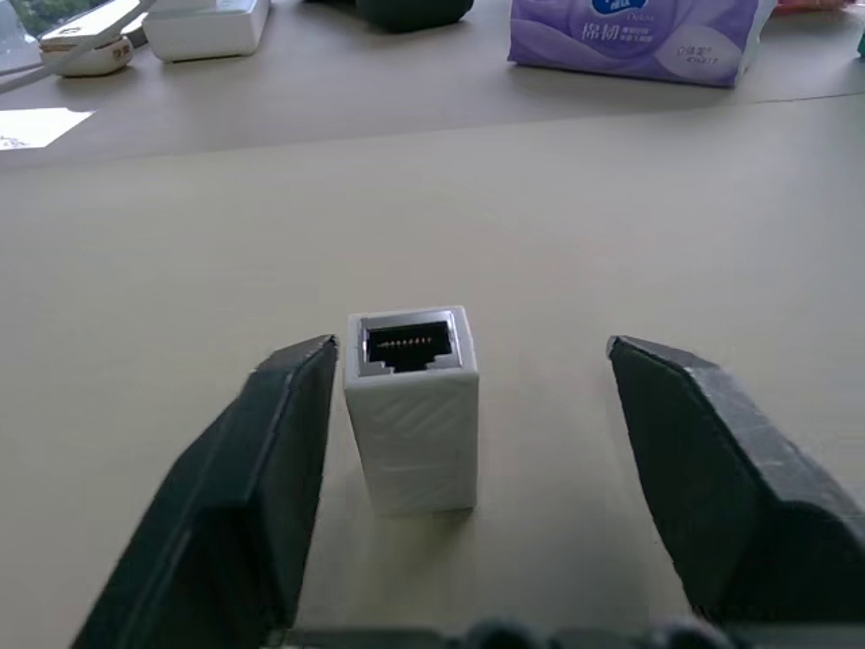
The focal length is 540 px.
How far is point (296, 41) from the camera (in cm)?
36.8
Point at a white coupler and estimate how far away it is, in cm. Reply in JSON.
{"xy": [411, 406], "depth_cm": 9.2}
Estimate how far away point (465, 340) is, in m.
0.094
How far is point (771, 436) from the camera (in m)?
0.064
